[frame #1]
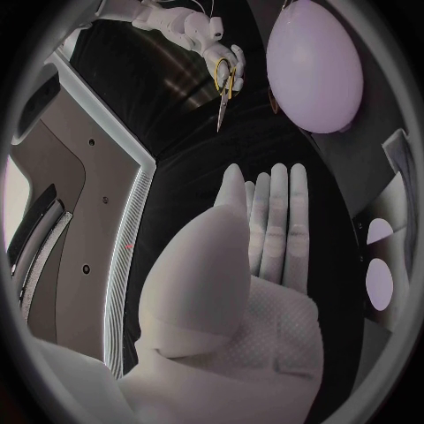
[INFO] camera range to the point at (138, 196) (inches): 50.6
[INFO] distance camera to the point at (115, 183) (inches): 42.1
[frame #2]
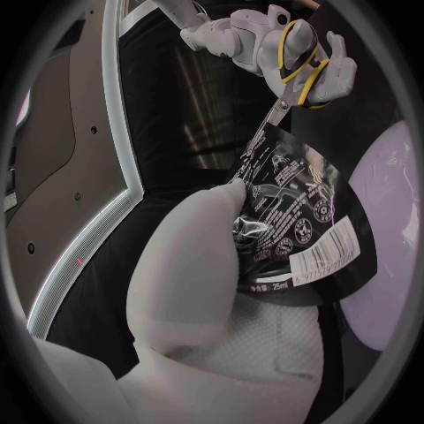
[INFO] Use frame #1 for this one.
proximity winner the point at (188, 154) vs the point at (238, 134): point at (238, 134)
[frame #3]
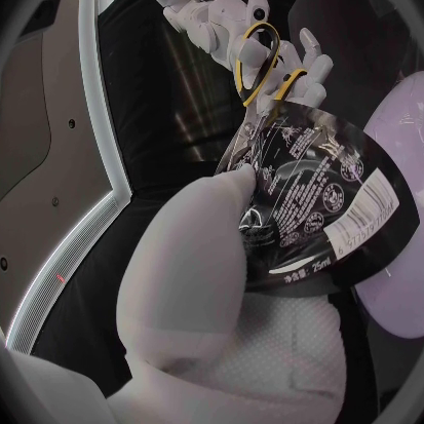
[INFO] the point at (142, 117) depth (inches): 41.9
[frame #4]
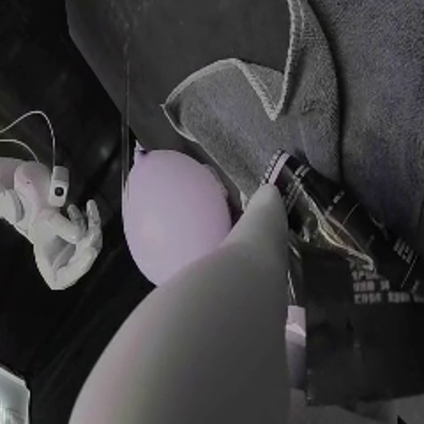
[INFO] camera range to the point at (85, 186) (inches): 49.4
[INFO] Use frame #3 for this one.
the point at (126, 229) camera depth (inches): 43.3
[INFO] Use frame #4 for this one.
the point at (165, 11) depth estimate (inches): 7.9
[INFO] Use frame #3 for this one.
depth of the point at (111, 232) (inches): 43.8
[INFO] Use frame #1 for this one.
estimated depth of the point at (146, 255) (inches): 40.4
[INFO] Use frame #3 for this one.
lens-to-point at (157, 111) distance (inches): 40.2
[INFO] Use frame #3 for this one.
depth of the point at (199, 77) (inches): 33.3
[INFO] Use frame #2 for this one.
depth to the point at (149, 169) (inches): 51.4
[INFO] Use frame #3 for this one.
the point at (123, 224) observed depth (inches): 45.9
